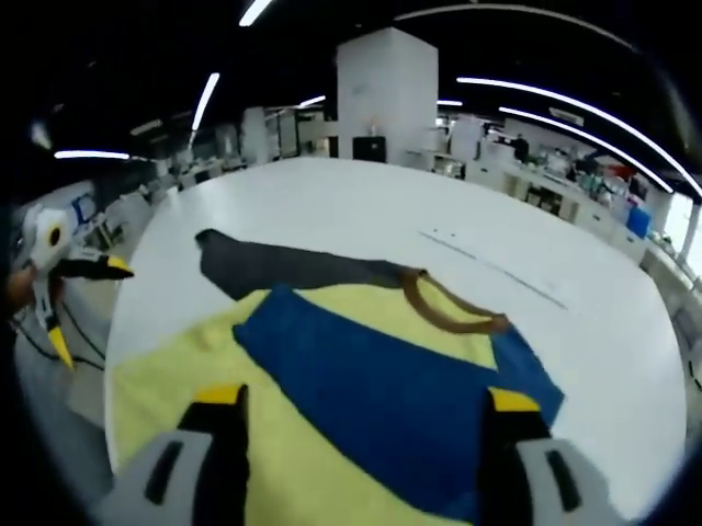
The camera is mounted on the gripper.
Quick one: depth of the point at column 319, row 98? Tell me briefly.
425.3 cm, roughly.
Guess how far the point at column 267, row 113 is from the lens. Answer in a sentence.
The camera is 421.4 cm from the point at column 267, row 113.
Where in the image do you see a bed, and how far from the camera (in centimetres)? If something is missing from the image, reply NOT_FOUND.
NOT_FOUND
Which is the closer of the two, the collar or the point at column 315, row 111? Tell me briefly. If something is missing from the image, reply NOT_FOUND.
the collar
